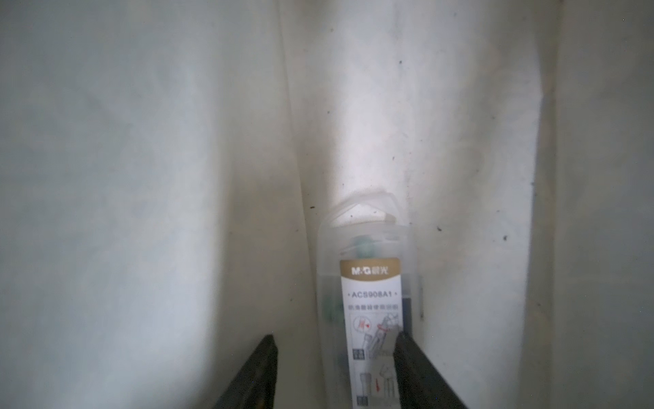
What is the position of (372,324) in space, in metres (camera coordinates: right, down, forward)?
(0.017, 0.043, 0.093)

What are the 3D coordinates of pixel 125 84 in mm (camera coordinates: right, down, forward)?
(-51, -30, 57)

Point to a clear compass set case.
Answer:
[370, 294]

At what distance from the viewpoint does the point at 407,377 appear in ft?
0.259

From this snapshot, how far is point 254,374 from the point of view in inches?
2.81

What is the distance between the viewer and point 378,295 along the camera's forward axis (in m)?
0.093

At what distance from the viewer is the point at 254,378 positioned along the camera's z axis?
7.0cm

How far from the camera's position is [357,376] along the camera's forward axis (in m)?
0.093

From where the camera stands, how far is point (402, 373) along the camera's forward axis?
3.32 inches

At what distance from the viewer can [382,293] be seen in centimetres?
9.3

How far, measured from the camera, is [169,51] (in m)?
0.063
